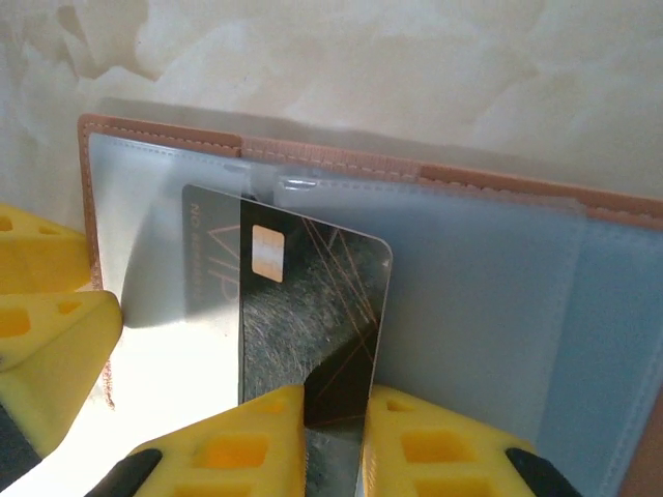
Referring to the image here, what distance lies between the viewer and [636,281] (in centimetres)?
6.9

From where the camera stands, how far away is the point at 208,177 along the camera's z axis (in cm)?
10.0

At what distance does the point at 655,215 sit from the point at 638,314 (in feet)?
0.056

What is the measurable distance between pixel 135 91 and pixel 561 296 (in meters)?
0.120

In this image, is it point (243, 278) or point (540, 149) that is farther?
point (243, 278)

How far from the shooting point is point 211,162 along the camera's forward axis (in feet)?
0.325

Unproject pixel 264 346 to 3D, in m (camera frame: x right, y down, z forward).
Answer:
(-0.016, 0.022, 0.098)

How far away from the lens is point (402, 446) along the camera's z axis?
0.066 metres

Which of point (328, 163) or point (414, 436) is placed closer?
point (414, 436)

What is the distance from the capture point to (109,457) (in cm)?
16.0

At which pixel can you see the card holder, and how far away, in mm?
(477, 280), 79 mm

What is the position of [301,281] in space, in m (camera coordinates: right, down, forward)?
(-0.006, 0.006, 0.088)

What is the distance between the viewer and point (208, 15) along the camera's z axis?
0.326 ft

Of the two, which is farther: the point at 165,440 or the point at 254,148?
the point at 254,148

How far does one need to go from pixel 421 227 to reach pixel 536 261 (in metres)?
0.022

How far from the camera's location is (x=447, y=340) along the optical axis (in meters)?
0.084

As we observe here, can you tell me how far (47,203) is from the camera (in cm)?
14.7
